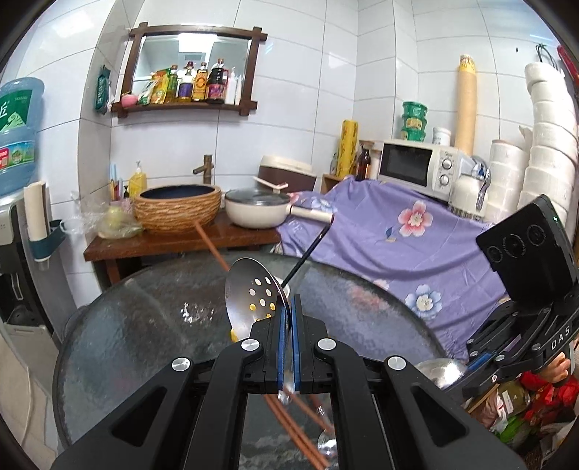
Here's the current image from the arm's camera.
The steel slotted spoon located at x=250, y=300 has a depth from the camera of 13 cm.
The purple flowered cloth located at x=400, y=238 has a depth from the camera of 85 cm.
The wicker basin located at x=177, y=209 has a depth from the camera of 71 cm.
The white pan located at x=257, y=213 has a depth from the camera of 84 cm.
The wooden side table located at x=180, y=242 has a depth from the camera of 72 cm.
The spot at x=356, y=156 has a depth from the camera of 124 cm.
